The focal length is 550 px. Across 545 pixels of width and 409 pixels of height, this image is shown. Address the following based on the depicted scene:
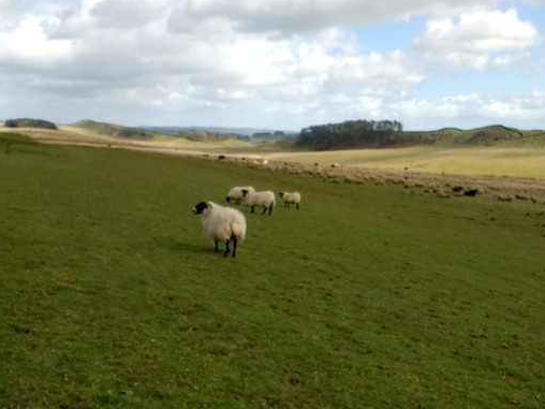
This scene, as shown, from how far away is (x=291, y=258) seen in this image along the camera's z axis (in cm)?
1732

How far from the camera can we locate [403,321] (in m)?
12.2

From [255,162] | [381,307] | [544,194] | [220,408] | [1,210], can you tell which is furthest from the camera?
[255,162]

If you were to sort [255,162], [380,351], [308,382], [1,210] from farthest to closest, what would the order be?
[255,162] → [1,210] → [380,351] → [308,382]

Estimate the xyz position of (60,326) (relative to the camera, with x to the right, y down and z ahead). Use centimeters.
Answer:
(-331, 191, 854)

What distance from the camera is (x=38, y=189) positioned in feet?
79.0

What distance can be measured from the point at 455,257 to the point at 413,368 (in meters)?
13.2

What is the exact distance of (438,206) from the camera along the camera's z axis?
40144 millimetres

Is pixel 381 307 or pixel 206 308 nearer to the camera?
pixel 206 308

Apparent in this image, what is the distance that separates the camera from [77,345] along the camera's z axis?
313 inches

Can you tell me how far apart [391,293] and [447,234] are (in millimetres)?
14484

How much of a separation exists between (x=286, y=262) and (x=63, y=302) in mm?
7971

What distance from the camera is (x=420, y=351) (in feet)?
33.9

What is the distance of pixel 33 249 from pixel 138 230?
5292 millimetres

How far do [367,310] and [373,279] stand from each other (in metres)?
3.46

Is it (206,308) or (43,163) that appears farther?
(43,163)

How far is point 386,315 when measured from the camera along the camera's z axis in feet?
41.1

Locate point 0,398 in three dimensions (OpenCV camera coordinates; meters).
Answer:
(-3.07, 2.19, 6.16)

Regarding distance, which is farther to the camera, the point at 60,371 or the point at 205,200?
the point at 205,200

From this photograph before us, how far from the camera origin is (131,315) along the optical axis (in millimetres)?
9676

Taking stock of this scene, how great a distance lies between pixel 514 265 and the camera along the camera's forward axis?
21.2m

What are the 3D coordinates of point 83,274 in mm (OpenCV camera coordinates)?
(-4089, 1509, 11814)

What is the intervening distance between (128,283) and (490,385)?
24.0 feet
